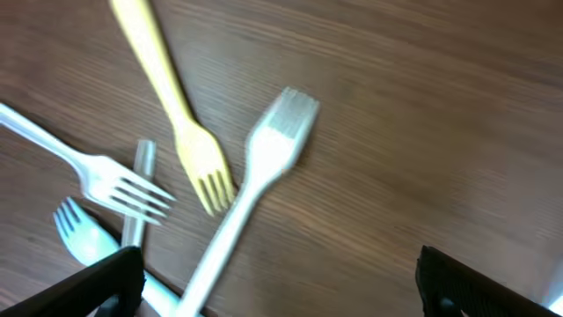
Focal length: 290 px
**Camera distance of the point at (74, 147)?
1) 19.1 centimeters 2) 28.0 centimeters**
1

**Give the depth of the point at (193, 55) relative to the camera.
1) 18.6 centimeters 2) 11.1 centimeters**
1

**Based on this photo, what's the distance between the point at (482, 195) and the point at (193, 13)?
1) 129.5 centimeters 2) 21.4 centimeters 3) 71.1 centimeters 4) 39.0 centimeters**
2

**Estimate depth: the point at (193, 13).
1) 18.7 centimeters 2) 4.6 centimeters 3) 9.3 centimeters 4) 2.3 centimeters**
1

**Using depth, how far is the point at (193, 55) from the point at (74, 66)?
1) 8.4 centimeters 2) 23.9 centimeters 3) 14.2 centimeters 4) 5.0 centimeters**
1

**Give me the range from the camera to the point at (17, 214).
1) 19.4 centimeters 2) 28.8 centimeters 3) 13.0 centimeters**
1

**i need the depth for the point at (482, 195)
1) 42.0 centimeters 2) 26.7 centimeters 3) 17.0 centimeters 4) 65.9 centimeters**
3

